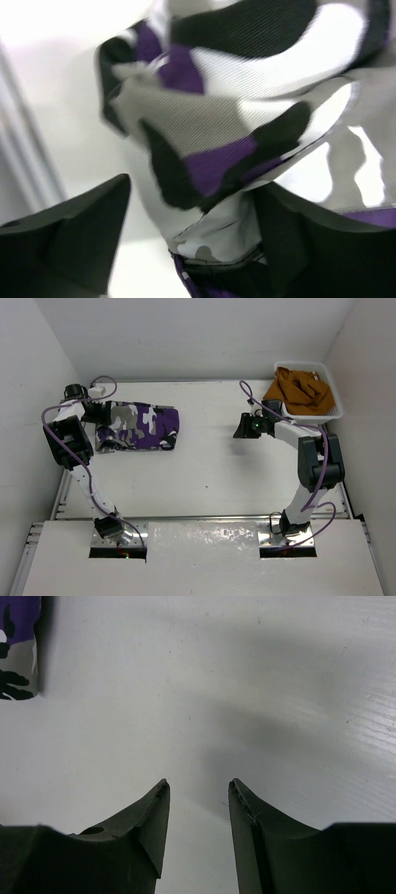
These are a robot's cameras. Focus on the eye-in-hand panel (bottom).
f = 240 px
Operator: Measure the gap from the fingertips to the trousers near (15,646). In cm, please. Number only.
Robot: 27.2
